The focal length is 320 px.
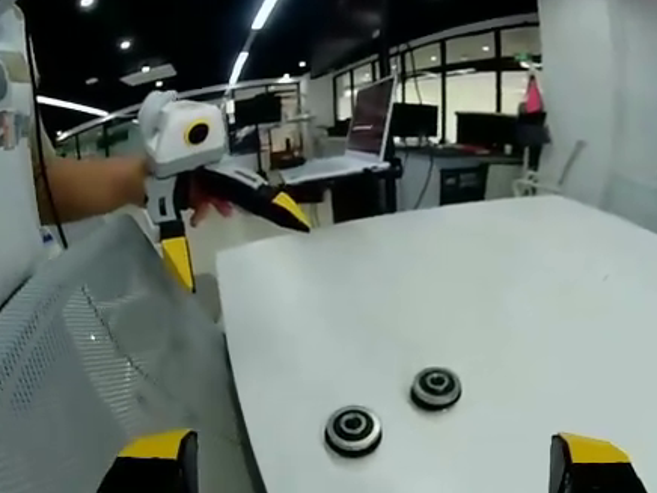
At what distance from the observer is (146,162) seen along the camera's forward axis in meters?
0.279

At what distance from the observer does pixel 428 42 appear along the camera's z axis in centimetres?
347.6

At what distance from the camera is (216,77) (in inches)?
165.10

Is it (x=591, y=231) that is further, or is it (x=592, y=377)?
(x=591, y=231)

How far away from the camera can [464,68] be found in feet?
10.502

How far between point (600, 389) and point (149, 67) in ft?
16.370

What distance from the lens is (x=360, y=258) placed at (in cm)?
53.7

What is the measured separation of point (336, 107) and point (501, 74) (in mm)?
2520

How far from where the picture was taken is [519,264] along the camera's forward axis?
474 mm

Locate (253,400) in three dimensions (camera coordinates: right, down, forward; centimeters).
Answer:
(-7.3, 13.9, 26.6)

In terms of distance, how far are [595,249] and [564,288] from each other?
26.5 centimetres

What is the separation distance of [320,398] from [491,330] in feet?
0.690

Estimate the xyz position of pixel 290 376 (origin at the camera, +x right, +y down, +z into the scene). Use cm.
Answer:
(-4.0, 12.6, 29.4)

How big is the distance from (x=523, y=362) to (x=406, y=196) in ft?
6.409

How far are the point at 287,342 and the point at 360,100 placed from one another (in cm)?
83.7

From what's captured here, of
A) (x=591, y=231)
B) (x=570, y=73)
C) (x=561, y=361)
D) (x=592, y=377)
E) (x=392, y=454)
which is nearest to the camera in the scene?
(x=392, y=454)

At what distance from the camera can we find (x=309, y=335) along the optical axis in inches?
13.86

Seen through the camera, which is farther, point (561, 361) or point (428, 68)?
point (428, 68)

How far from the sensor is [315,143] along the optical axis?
13.732 ft

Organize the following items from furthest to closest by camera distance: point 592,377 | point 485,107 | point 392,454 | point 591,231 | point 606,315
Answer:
point 485,107
point 591,231
point 606,315
point 592,377
point 392,454

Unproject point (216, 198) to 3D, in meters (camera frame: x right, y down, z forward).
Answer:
(-0.120, -0.053, 0.324)

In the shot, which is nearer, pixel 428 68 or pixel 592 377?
pixel 592 377

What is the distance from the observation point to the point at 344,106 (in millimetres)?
4476
